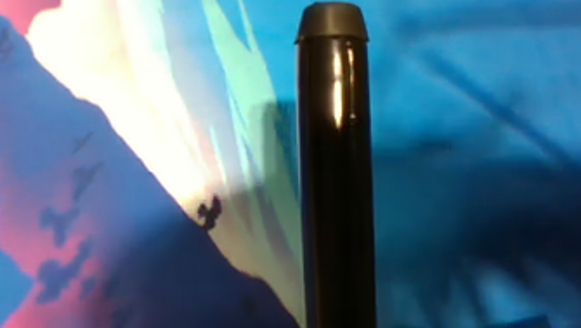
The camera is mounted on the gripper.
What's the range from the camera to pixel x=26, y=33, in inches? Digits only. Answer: 12.9
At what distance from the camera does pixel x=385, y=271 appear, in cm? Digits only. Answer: 35.4
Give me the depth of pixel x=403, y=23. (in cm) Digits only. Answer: 38.8
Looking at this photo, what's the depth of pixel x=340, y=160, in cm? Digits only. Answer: 16.0
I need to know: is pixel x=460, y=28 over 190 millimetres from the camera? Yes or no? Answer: Yes.
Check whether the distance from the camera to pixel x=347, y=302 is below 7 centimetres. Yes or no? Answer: No.
